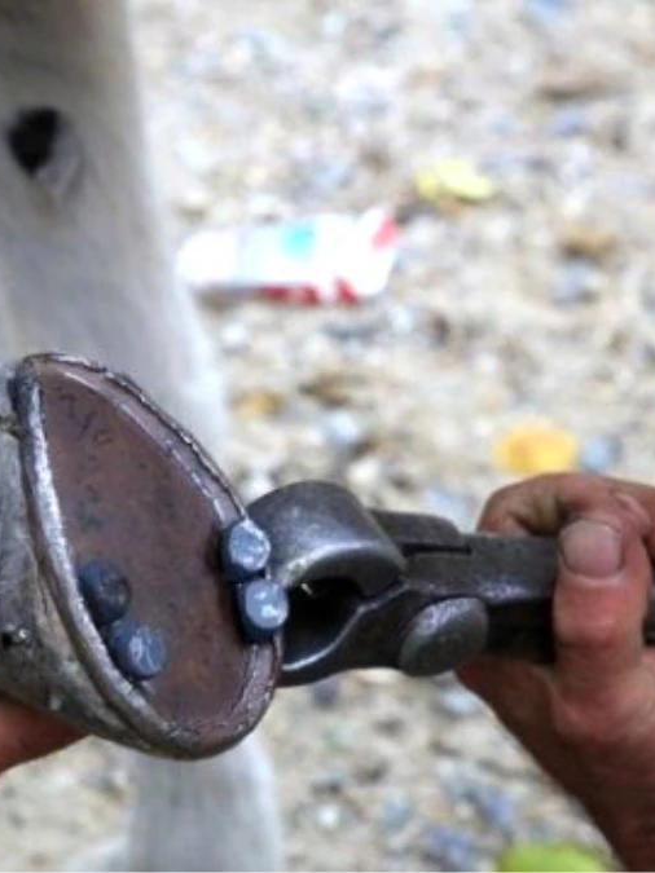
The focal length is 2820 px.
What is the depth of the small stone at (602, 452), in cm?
290.6
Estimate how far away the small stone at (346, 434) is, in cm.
295.7
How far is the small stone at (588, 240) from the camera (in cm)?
323.0
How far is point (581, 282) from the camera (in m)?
3.184
